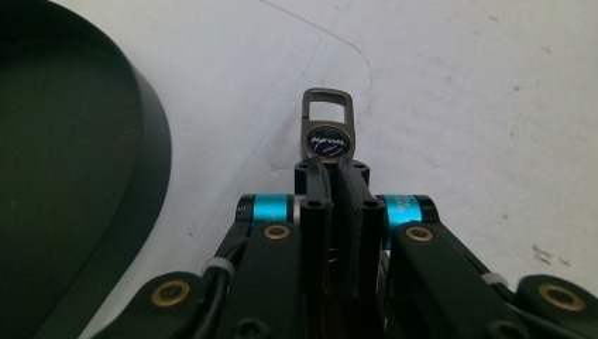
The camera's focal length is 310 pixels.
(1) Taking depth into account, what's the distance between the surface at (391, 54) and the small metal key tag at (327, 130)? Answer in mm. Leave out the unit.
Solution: 76
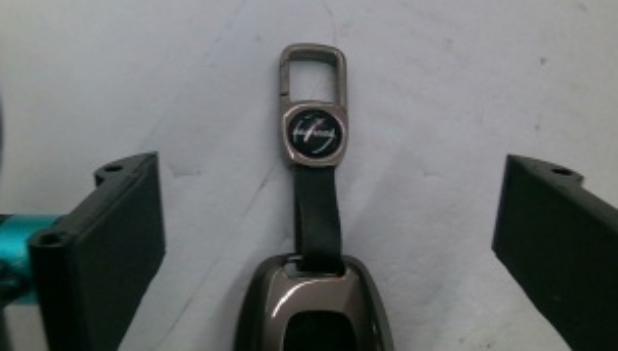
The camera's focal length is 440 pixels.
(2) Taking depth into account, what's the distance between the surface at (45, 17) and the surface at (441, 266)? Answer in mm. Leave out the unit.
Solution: 146
